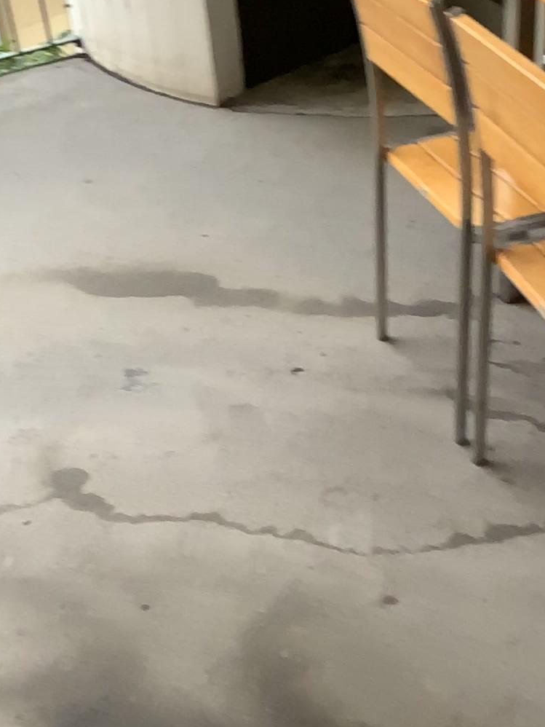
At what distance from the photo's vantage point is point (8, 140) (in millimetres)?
3787

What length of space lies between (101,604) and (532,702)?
717 mm

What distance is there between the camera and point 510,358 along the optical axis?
2391 mm

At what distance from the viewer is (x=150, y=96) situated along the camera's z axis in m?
4.09

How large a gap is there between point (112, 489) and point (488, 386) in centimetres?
77

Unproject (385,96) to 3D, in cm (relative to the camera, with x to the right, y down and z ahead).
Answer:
(24, -57, 247)

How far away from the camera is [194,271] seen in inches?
116

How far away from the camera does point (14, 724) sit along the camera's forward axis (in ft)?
5.68

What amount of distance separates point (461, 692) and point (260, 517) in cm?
53

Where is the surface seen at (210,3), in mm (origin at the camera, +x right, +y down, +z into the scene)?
(-198, -1156, 3745)

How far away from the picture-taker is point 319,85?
4050 mm

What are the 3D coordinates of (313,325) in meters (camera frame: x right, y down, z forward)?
(0.10, -0.09, 2.66)

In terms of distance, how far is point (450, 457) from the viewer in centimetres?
220

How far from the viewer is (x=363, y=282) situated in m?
2.81

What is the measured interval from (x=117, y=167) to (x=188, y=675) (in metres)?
2.07

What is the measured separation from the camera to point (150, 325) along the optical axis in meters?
2.72
